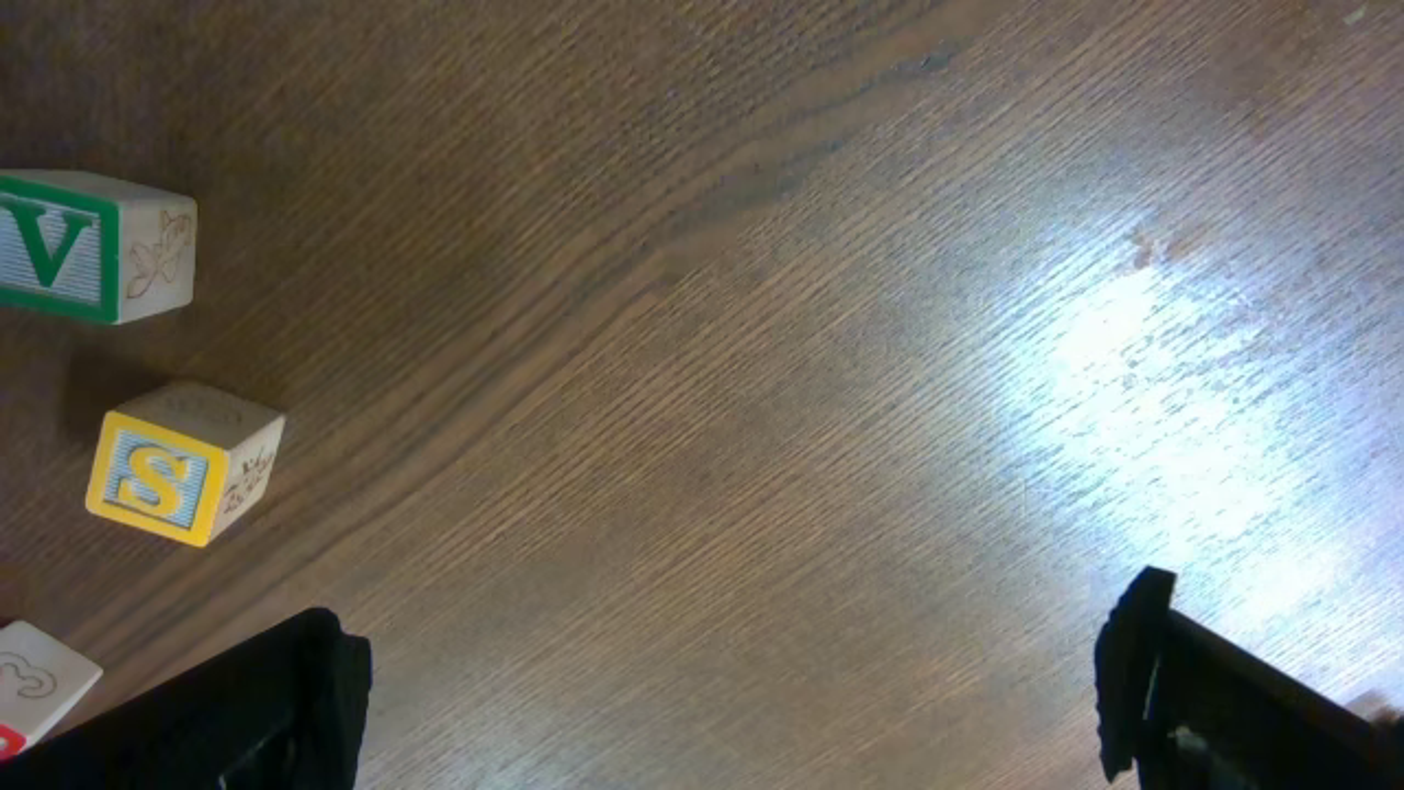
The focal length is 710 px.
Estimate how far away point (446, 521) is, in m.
0.224
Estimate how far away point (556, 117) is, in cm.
19.1
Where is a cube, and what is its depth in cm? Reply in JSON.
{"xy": [187, 446], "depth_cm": 17.9}
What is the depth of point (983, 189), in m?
0.205
